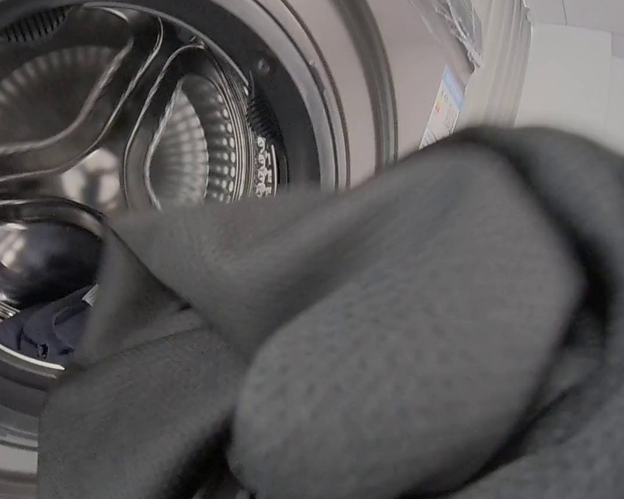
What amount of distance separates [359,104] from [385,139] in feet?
0.137

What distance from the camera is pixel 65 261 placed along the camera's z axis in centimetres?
35.3

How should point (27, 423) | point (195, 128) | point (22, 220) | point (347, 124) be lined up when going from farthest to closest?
point (195, 128), point (22, 220), point (347, 124), point (27, 423)

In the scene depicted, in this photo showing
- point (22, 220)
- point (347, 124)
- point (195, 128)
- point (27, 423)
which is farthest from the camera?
point (195, 128)

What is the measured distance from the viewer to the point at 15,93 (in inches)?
9.81

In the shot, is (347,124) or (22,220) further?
(22,220)

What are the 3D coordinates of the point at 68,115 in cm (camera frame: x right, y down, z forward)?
(-29.9, -18.3, 29.7)

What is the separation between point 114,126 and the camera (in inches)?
13.19

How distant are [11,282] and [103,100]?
0.291 m

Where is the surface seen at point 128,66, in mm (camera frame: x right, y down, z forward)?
(-236, -258, 336)

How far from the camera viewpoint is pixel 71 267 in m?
0.362

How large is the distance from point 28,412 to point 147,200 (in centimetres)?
32.8

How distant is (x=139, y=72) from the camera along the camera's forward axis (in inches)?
13.60

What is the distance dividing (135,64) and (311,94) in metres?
0.315

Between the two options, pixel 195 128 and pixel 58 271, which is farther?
pixel 195 128

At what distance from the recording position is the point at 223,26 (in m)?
0.162

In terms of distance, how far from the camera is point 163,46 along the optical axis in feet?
1.183

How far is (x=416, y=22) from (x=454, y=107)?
0.111m

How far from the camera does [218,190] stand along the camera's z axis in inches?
20.21

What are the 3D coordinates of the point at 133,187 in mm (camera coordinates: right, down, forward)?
(-244, -92, 377)

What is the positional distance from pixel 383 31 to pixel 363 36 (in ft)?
0.069

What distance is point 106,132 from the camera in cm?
32.9
